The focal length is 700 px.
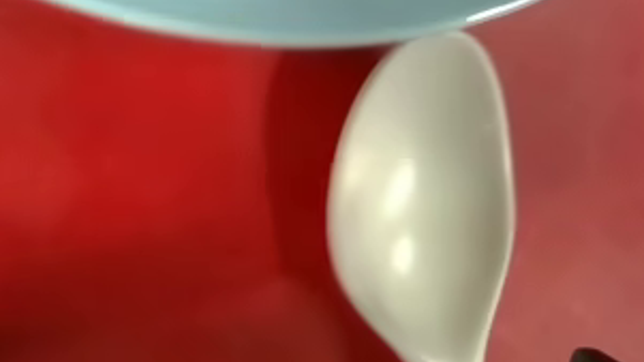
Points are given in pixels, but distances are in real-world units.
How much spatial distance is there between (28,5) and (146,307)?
48 millimetres

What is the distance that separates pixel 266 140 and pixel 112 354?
1.58 inches

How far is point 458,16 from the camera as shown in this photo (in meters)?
0.093

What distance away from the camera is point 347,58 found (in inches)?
4.31

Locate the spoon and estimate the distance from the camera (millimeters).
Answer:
[420, 215], 110 millimeters

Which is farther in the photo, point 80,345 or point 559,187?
point 559,187

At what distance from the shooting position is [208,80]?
10.1 cm

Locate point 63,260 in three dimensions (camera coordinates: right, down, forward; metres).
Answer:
(-0.038, 0.011, 0.099)

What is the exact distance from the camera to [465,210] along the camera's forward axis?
0.113 m

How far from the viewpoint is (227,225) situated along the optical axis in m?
0.108

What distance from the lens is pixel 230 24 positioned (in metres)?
0.082

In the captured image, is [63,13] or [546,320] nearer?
[63,13]

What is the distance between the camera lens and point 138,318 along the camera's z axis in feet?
0.346

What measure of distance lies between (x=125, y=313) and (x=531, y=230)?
75 millimetres

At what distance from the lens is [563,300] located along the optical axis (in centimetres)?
14.0

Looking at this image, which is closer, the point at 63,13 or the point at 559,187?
the point at 63,13

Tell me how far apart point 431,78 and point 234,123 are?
30 mm

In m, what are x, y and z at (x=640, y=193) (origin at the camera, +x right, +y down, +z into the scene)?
(0.062, 0.002, 0.142)
